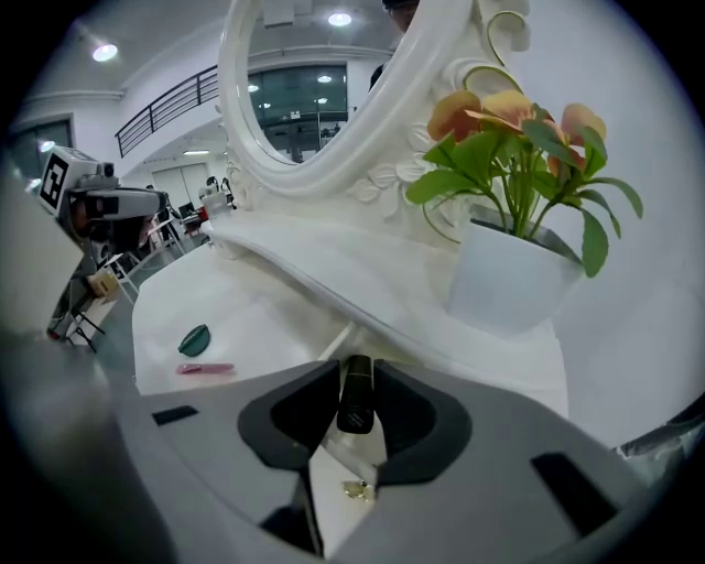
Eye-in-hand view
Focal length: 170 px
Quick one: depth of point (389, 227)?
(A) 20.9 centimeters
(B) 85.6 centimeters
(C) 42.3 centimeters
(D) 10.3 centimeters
A
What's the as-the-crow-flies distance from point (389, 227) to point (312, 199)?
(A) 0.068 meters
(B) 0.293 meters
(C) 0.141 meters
C
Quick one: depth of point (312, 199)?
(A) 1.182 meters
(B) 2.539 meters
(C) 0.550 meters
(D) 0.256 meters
D
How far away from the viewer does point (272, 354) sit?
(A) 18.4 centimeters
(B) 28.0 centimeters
A
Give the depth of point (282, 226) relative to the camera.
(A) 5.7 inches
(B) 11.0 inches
B
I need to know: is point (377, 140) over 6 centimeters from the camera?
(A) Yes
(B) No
A
